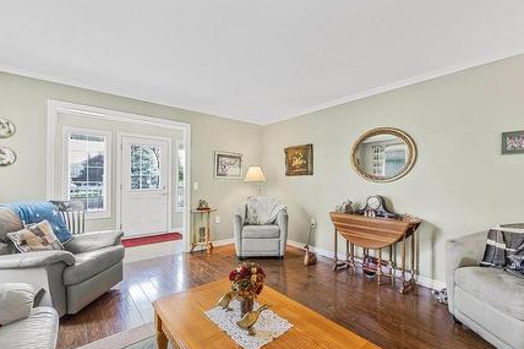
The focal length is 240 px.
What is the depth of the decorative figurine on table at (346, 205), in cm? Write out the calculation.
Opposite edges: (335, 206), (354, 206)
Actual size ≈ 24.0 cm
Apparent size = 354 − 335 = 19 px
Depth = focal length × actual size ÷ apparent size = 240 × 24.0 ÷ 19 = 303.2 cm
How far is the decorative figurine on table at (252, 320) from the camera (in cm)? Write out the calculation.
Opposite edges: (263, 305), (248, 335)
Actual size ≈ 15.8 cm
Apparent size = √((263 − 248)² + (335 − 305)²) = 34 px
Depth = focal length × actual size ÷ apparent size = 240 × 15.8 ÷ 34 = 111.5 cm
